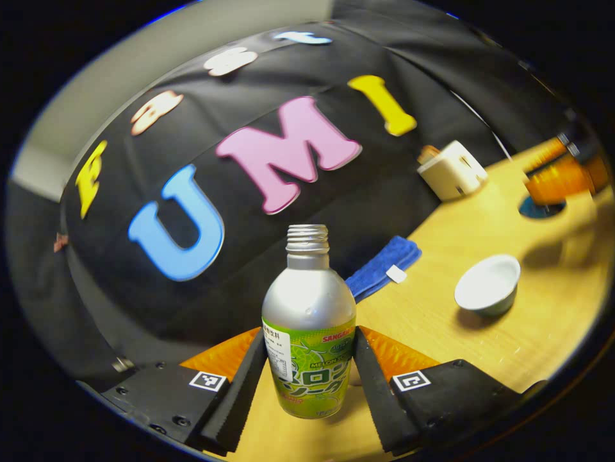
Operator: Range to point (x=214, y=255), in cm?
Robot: Depth: 52.1 centimeters.
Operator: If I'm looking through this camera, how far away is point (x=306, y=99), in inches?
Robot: Roughly 21.3 inches.
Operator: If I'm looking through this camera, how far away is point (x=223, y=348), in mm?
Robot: 96 millimeters from the camera.
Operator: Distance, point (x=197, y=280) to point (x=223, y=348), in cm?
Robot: Around 51.5 centimeters, point to point.
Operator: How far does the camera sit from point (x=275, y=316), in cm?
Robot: Around 10.2 centimeters.
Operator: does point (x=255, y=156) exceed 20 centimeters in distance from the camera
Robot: Yes
